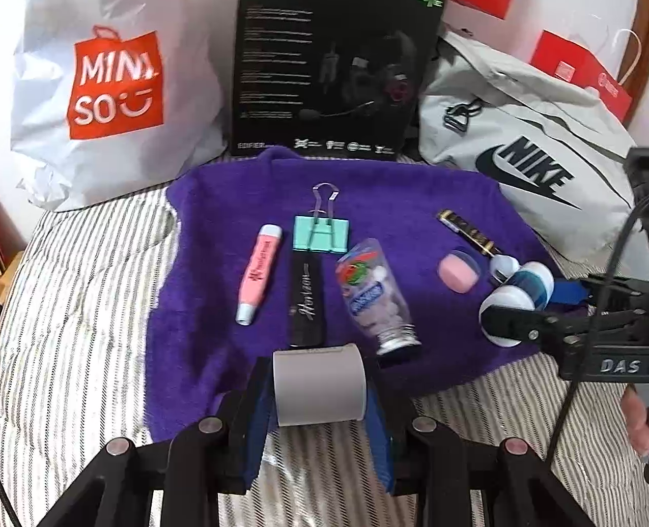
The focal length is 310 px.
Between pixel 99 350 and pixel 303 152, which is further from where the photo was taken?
pixel 303 152

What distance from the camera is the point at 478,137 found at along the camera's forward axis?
12.89 inches

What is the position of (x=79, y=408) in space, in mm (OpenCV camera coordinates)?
(-159, 91, 140)

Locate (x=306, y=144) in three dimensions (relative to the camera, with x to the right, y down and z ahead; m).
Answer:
(-0.021, -0.140, 0.348)

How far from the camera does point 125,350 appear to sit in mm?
175

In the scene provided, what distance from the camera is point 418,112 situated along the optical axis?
0.37 metres

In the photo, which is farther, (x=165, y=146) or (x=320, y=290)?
(x=165, y=146)

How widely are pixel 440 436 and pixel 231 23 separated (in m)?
0.34

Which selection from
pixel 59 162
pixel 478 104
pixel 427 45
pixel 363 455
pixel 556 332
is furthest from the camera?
pixel 478 104

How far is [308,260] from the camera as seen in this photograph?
0.759 feet

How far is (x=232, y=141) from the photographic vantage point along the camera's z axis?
0.32m

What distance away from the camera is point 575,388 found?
0.20 metres

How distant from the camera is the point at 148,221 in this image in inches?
10.08

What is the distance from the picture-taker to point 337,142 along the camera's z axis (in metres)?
0.35

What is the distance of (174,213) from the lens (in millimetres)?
267

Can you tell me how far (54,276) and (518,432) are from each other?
1.314 feet

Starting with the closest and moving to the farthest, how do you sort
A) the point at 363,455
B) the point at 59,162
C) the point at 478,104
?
the point at 363,455, the point at 59,162, the point at 478,104

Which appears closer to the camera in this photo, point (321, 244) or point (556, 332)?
point (556, 332)

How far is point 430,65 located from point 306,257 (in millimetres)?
294

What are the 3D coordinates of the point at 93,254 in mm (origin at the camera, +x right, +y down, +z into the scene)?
(-202, -12, 220)

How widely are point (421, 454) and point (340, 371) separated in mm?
42

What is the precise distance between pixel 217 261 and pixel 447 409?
19.4 centimetres

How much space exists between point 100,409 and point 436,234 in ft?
1.04
